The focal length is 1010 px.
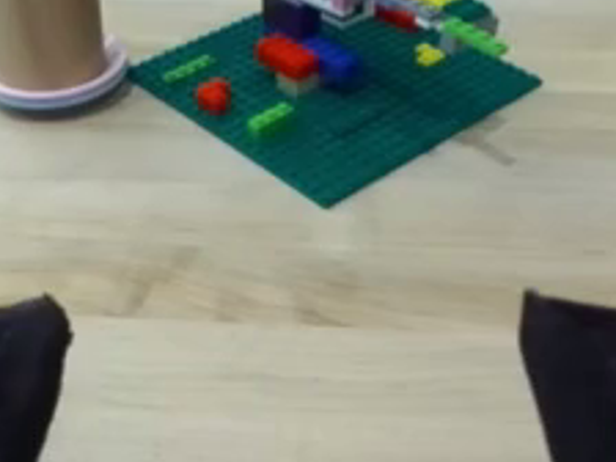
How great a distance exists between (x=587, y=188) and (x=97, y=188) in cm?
22.9

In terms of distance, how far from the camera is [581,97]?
1.753 feet

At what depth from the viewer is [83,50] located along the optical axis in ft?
1.672

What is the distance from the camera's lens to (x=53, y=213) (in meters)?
0.455

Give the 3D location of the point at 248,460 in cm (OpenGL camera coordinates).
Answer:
(-2.1, -8.1, -35.1)

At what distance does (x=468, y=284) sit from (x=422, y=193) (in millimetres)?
63

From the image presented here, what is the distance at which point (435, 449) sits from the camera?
0.356m

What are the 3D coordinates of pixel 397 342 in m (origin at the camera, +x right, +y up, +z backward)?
(0.035, -0.044, -0.396)

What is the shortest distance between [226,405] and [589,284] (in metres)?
0.162

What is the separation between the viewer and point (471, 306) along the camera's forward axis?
412 millimetres

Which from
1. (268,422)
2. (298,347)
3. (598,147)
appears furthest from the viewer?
(598,147)

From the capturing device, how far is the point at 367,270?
1.402 ft

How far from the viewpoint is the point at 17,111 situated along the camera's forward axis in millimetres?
519

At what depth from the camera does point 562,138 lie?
50.5cm

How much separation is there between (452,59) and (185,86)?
0.147 meters

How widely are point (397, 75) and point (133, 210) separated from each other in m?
0.170

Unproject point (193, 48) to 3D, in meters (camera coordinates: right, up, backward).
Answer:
(-0.064, 0.102, -0.562)

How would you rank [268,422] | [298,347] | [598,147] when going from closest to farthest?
[268,422] < [298,347] < [598,147]

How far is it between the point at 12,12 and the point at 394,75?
0.199m

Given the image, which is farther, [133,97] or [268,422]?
[133,97]

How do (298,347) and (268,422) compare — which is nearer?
(268,422)

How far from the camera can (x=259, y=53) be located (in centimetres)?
52.8

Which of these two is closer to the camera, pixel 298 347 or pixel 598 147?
pixel 298 347
